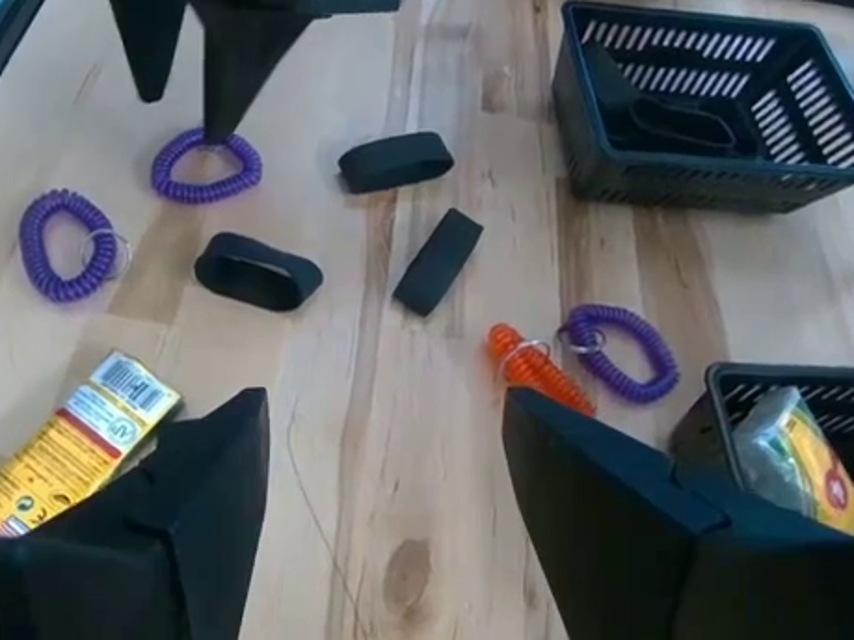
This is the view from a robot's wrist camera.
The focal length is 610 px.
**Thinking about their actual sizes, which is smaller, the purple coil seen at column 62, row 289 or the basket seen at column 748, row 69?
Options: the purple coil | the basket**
the purple coil

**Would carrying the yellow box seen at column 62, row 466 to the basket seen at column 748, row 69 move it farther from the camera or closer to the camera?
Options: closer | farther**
farther

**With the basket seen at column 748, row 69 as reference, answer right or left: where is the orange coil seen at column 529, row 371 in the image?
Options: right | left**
left

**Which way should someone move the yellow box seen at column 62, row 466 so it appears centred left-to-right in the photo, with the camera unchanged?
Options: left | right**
right

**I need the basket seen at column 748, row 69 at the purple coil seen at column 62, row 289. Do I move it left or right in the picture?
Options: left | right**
left

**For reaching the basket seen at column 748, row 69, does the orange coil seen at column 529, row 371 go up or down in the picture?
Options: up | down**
up

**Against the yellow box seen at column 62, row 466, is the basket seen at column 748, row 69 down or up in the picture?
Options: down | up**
up

